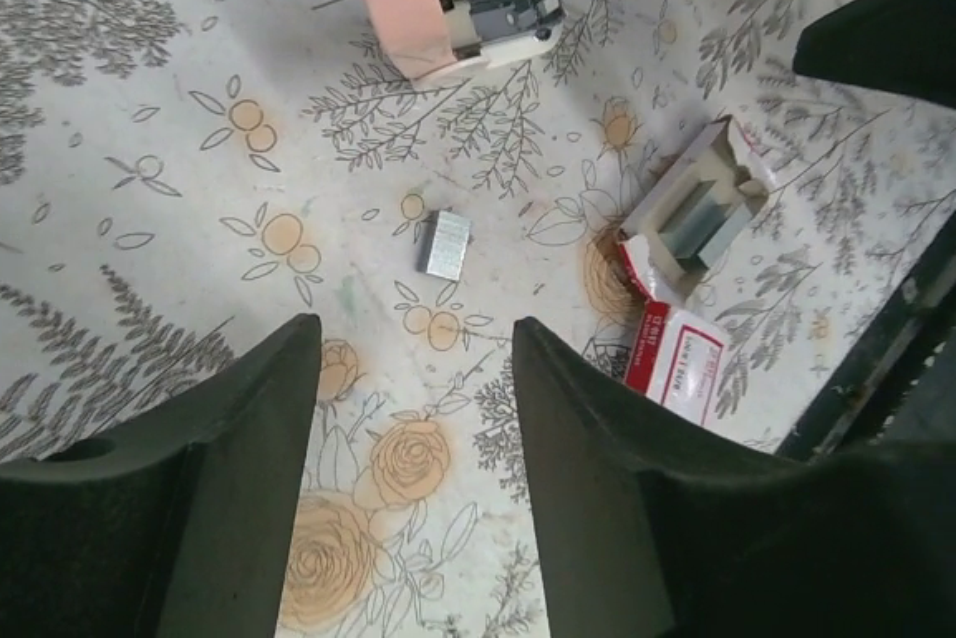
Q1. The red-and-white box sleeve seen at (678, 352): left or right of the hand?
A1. Right

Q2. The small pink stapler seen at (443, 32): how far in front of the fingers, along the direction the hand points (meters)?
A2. 0.051 meters

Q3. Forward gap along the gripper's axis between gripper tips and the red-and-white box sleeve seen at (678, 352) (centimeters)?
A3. 3.6 centimeters

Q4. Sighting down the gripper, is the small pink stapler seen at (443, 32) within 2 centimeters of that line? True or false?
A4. False

